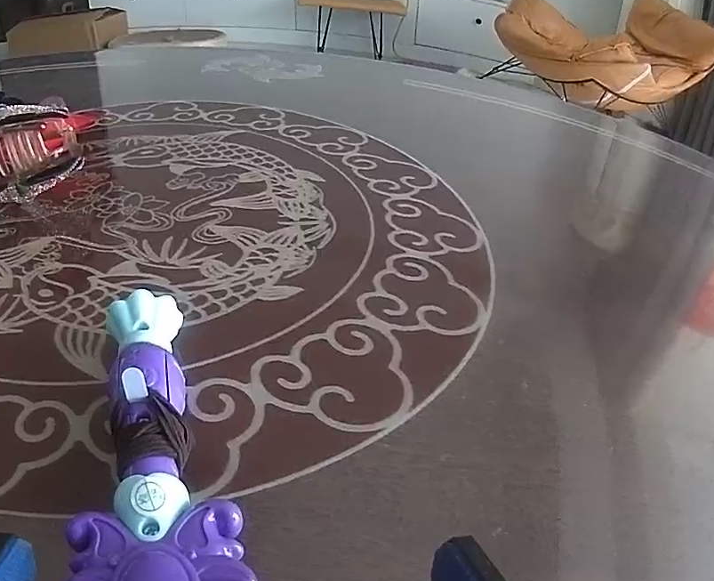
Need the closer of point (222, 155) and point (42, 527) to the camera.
point (42, 527)

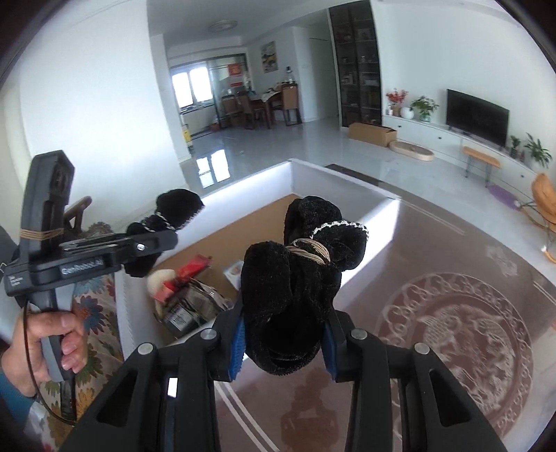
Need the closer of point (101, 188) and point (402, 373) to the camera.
point (402, 373)

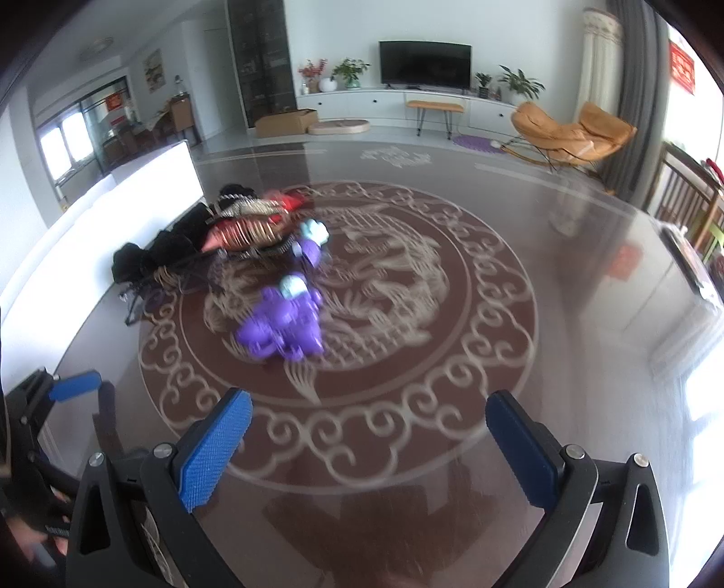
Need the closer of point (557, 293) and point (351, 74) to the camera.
point (557, 293)

